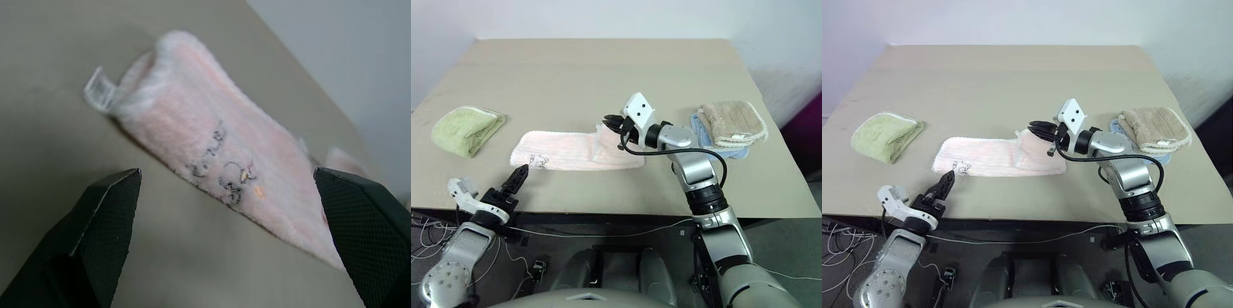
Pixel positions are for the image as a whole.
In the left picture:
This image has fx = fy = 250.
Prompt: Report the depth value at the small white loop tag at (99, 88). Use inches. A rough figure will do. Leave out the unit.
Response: 5

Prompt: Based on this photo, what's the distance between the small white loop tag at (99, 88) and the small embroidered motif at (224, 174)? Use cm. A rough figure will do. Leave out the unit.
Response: 8

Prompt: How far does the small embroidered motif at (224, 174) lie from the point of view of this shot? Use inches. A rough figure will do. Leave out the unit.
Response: 6

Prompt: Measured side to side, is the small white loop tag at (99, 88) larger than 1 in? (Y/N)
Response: N

